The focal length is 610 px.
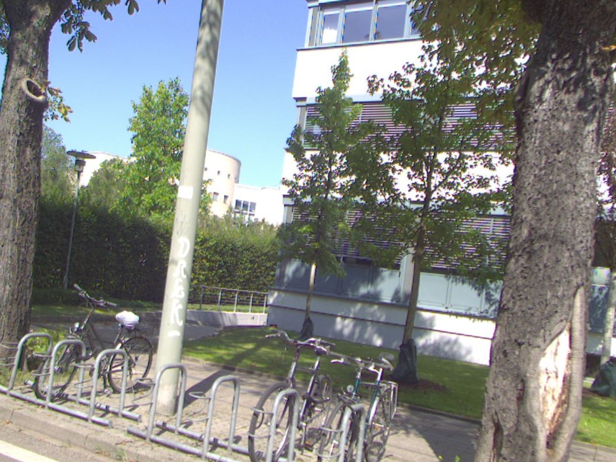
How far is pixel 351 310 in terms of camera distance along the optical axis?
18.1m

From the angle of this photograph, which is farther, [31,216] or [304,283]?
[304,283]

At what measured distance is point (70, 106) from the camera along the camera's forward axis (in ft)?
24.4

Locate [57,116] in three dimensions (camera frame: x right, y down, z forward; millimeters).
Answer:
(-3285, -1443, 7850)

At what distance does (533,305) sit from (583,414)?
31.3 inches

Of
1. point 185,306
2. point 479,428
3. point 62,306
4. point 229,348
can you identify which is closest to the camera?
point 185,306

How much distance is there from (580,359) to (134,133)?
1171 inches

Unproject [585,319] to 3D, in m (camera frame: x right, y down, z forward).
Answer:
(1.88, 0.59, 4.38)

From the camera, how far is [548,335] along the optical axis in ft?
14.1

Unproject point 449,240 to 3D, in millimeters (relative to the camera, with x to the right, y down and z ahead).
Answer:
(2295, 178, 10400)

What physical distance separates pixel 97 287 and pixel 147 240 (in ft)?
7.69

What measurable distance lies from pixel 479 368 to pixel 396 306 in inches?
137

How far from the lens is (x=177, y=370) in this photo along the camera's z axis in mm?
6154

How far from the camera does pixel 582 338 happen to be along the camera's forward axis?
14.3 ft

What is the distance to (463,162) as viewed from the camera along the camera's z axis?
10.7 meters

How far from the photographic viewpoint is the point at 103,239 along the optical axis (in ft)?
63.3

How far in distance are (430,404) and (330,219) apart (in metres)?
7.37

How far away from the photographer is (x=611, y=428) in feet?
29.7

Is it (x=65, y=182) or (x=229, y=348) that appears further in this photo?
(x=65, y=182)

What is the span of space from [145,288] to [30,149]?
47.9 feet

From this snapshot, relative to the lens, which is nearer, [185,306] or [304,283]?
[185,306]

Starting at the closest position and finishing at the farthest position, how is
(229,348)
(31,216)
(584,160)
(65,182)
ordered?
(584,160), (31,216), (229,348), (65,182)

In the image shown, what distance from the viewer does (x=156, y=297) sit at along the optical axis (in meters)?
22.3
